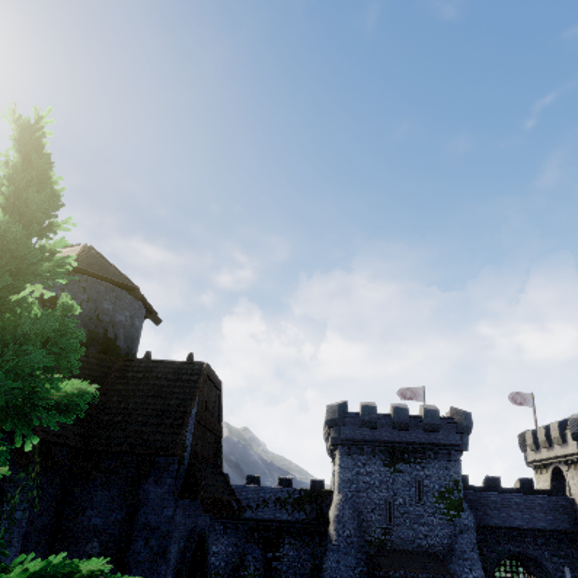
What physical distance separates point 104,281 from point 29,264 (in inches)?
458

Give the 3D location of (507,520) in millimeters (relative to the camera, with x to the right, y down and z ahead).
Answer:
(17990, 19122, 36788)

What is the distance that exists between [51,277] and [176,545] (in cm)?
1007

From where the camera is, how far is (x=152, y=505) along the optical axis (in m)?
12.4

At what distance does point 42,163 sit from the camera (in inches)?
252

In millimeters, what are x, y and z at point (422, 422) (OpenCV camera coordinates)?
(10935, 10997, 36996)

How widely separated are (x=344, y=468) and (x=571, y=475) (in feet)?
64.1

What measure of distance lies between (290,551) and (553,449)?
2477 cm

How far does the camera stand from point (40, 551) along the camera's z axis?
38.1 feet

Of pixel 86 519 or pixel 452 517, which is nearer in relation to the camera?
pixel 86 519

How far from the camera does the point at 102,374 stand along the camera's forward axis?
15273mm

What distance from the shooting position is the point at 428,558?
109 feet

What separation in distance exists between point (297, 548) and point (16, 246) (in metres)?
38.6

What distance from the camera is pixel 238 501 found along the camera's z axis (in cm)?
1799

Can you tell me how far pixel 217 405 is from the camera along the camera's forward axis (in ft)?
59.3

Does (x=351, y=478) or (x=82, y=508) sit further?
(x=351, y=478)

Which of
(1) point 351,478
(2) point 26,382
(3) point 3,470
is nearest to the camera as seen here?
(2) point 26,382

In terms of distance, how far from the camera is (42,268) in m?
5.95

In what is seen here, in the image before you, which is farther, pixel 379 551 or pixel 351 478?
pixel 351 478

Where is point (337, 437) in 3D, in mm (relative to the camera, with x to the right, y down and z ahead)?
(3957, 12173, 37123)

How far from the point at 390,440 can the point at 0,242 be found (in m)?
35.9

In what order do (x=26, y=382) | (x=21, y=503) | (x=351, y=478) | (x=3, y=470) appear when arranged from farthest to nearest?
(x=351, y=478)
(x=21, y=503)
(x=3, y=470)
(x=26, y=382)

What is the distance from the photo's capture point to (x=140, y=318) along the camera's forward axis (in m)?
18.5
